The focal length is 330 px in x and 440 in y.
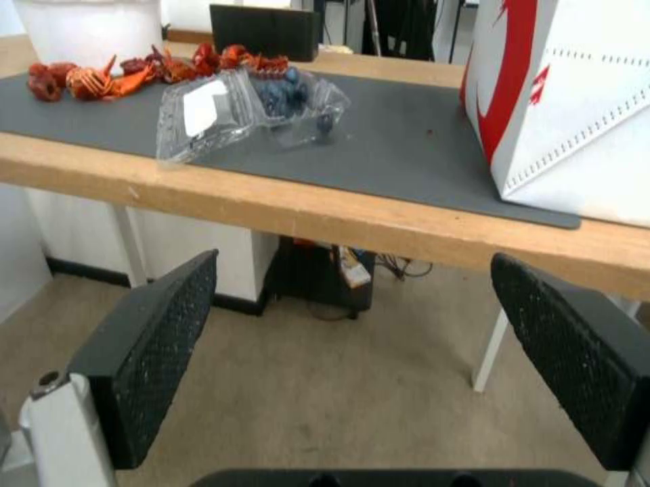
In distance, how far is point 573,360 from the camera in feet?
0.261

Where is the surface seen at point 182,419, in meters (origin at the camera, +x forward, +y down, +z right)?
(1.010, 0.403, -0.439)

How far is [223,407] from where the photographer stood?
3.419 ft

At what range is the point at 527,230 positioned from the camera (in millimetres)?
269

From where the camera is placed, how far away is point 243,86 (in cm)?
41.5

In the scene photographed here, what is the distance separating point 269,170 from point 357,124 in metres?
0.165

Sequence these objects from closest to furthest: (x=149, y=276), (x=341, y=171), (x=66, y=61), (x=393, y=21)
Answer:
(x=341, y=171), (x=66, y=61), (x=149, y=276), (x=393, y=21)

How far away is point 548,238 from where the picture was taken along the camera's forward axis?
0.859 feet

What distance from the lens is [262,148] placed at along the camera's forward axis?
0.365m

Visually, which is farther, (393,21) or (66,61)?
(393,21)

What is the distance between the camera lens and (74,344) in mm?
1195

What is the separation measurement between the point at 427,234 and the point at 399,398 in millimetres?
931

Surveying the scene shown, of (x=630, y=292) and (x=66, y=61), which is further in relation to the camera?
(x=66, y=61)

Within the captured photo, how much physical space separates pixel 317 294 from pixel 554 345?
48.74 inches

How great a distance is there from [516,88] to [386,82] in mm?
370

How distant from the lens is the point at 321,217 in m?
0.277

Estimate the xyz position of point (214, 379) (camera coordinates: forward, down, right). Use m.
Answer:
(1.110, 0.340, -0.372)

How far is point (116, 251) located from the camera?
1.367m

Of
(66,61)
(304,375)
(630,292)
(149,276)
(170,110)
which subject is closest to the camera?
(630,292)

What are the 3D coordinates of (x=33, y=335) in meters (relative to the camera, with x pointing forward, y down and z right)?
(1.217, 0.250, -1.083)

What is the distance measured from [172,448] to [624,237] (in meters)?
1.064

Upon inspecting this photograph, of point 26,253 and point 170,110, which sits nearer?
point 170,110

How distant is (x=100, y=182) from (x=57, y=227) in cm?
140.3
